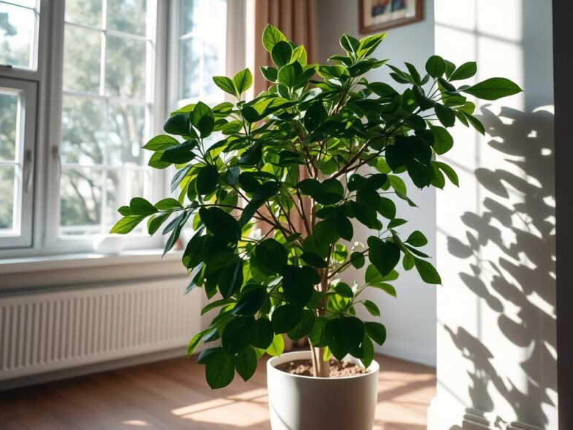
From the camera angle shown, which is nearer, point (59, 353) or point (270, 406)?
point (270, 406)

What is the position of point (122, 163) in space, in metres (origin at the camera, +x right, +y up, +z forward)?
(-1.03, 0.32, 3.39)

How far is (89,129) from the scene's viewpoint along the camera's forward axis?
10.6 feet

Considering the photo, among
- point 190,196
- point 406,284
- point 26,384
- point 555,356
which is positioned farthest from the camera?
point 406,284

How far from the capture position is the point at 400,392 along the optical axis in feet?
9.08

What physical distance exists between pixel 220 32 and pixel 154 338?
1.91m

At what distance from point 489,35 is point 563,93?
30 cm

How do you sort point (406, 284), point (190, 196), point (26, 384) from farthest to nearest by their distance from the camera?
point (406, 284) > point (26, 384) > point (190, 196)

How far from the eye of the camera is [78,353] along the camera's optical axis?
283cm

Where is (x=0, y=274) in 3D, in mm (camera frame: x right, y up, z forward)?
(-1413, -294, 2637)

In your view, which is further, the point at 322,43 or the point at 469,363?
the point at 322,43

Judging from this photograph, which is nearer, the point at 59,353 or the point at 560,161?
the point at 560,161

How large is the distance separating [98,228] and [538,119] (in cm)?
251

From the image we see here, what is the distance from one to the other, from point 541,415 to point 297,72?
127 cm

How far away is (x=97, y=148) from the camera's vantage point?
328 centimetres

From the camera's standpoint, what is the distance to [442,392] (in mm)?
1945

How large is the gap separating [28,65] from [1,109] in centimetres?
29

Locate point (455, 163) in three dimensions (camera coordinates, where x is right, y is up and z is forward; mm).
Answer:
(586, 179, 1930)

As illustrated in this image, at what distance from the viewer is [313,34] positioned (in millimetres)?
3566

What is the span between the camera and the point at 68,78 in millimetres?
3130

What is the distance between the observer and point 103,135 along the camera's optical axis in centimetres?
329

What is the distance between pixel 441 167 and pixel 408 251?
0.26 m

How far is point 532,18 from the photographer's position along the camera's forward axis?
1.76 meters
